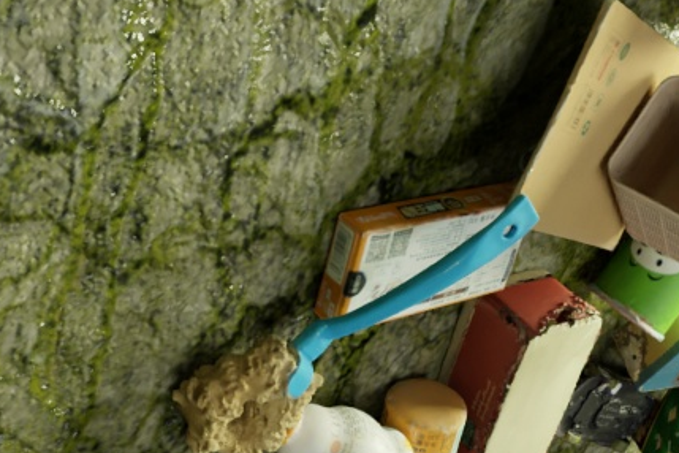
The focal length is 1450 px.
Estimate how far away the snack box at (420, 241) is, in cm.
92.6
